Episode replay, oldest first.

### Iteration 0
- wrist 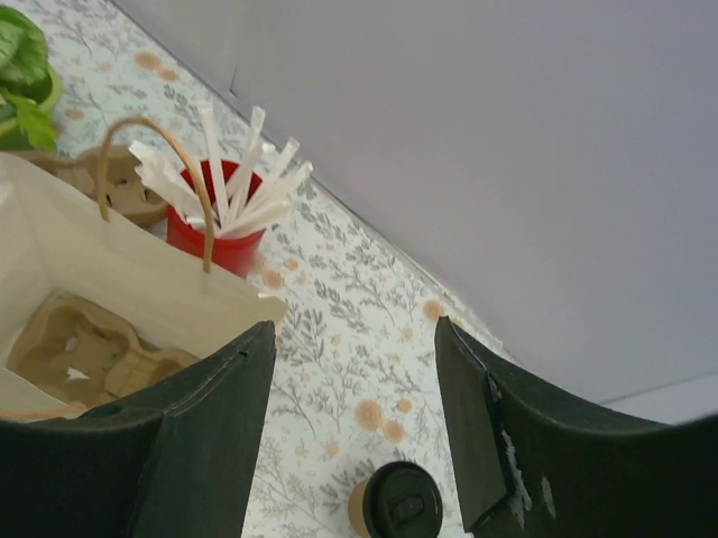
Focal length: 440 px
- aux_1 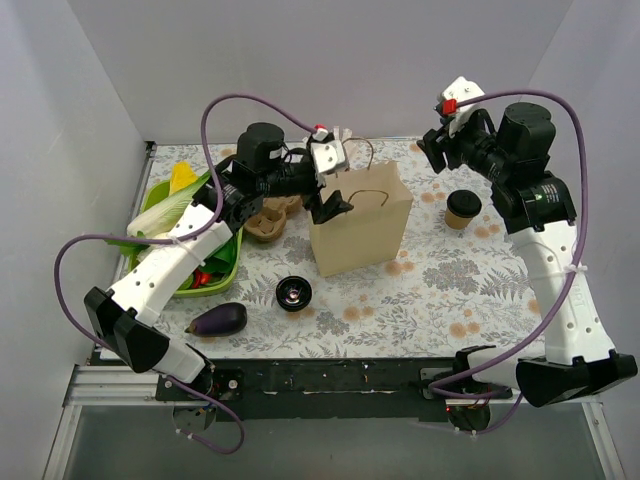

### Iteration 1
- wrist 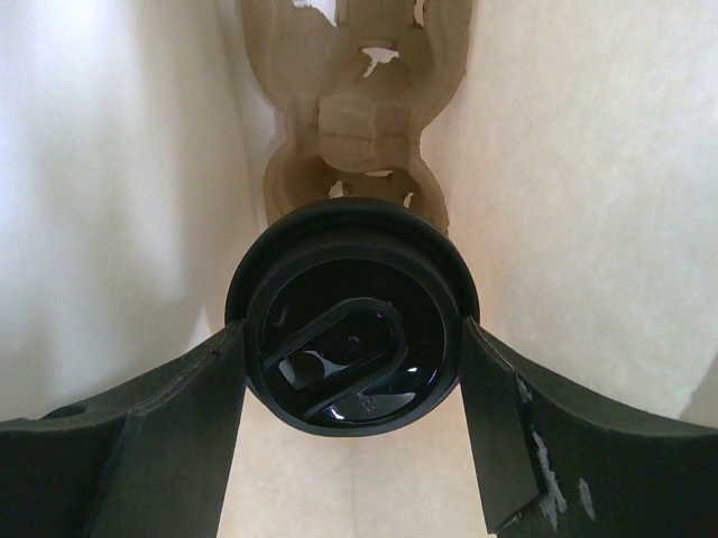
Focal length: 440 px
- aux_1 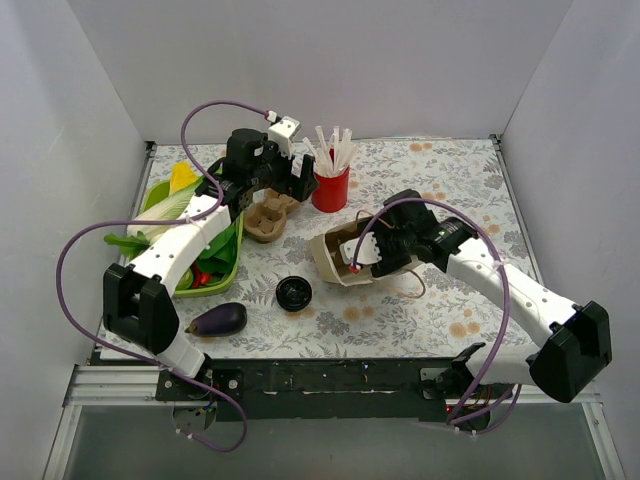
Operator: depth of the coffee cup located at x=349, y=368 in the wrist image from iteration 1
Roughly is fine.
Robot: around 6 inches
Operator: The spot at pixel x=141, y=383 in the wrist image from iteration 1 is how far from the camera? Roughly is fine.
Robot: around 4 inches
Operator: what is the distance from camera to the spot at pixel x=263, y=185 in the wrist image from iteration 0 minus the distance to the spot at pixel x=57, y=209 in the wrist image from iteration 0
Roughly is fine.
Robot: around 7 inches
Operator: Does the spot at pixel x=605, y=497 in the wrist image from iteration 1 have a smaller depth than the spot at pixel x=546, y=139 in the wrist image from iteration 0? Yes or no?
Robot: yes
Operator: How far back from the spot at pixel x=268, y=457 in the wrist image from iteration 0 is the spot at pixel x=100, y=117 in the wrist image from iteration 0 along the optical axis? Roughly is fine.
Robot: around 5 inches
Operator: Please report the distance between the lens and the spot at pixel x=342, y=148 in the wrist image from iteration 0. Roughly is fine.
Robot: around 27 inches
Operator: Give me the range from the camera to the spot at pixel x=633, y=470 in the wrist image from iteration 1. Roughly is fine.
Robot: around 2 inches
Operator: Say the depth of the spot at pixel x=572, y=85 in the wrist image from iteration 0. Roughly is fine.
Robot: around 18 inches
